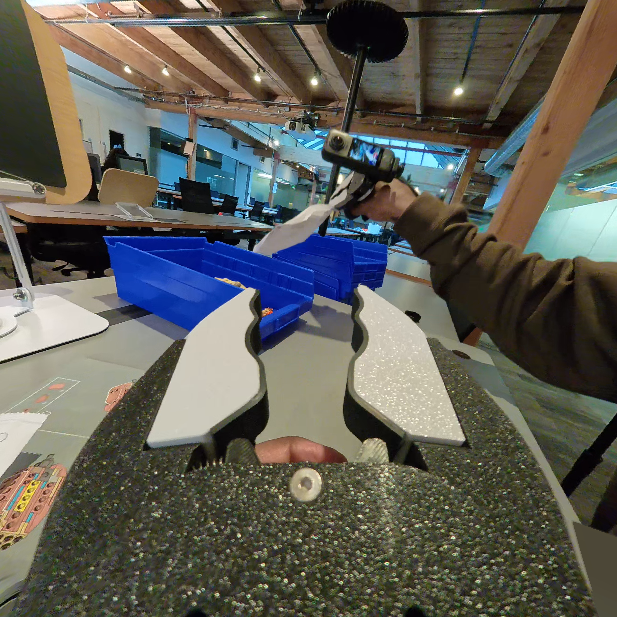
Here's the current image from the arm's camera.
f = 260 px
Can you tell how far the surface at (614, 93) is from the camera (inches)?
Roughly 129.8 in
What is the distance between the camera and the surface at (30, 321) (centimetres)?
Roughly 33.1 cm
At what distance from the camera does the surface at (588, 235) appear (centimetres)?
Roughly 305.6 cm
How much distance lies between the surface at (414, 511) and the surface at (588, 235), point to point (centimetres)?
Roughly 454.5 cm
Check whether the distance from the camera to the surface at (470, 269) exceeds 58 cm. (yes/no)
No
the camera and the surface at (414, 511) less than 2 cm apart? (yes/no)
No
